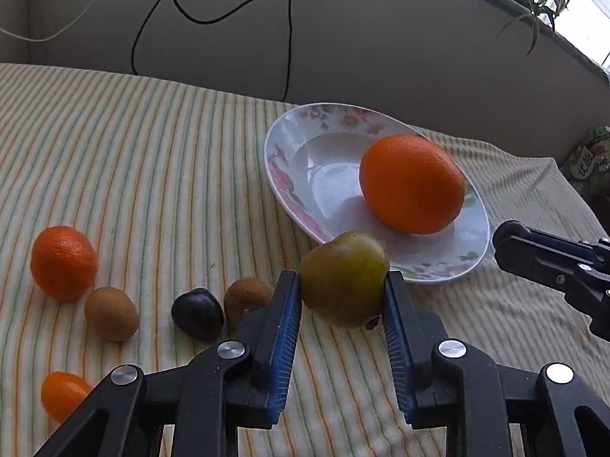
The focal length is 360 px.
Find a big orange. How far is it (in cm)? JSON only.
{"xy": [411, 184], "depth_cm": 22.5}
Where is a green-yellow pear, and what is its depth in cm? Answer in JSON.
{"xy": [345, 277], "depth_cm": 11.0}
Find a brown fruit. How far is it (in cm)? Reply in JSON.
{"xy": [247, 298], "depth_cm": 16.0}
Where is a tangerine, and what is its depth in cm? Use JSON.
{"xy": [64, 262], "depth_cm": 12.5}
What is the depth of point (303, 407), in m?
0.147
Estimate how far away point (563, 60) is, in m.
0.595
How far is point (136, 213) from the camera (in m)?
0.190
